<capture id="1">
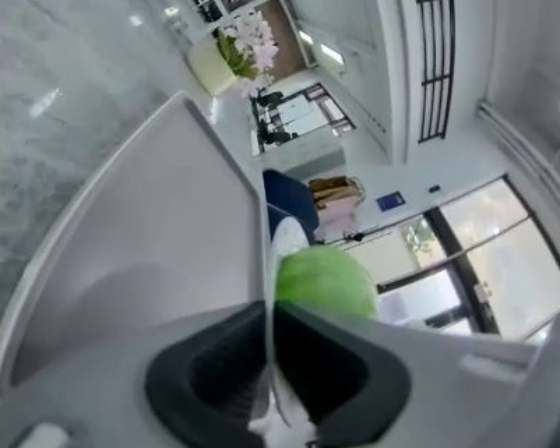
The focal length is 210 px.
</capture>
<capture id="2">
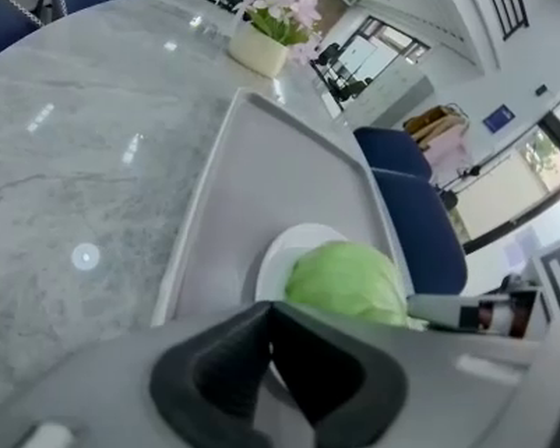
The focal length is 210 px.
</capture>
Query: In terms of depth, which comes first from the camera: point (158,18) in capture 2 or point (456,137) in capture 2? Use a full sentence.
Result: Between point (158,18) in capture 2 and point (456,137) in capture 2, the one closer to the camera is point (158,18) in capture 2.
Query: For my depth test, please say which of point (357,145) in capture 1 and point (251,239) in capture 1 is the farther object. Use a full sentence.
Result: Of the two, point (357,145) in capture 1 and point (251,239) in capture 1, the farther is point (357,145) in capture 1.
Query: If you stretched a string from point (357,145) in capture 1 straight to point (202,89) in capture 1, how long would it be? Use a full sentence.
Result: The distance separating point (357,145) in capture 1 and point (202,89) in capture 1 is roughly 4.60 metres.
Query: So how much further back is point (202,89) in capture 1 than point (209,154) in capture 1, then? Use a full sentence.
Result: The depth offset of point (202,89) in capture 1 relative to point (209,154) in capture 1 is 0.08 metres.
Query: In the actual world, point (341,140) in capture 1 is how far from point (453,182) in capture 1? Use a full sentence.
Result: The distance from point (341,140) in capture 1 to point (453,182) in capture 1 is 2.50 metres.
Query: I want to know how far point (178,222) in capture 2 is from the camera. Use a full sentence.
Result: The camera is separated from point (178,222) in capture 2 by 0.16 metres.
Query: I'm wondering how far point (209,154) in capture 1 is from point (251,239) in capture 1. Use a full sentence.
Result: The distance of point (251,239) in capture 1 from point (209,154) in capture 1 is about 0.17 metres.
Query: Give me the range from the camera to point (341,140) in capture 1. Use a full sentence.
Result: The distance between the lens and point (341,140) in capture 1 is 4.57 metres.
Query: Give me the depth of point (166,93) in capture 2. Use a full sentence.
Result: Point (166,93) in capture 2 is at a depth of 0.21 metres.
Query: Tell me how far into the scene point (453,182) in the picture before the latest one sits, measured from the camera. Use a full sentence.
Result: In camera coordinates, point (453,182) in the picture before the latest one has a depth of 3.25 metres.
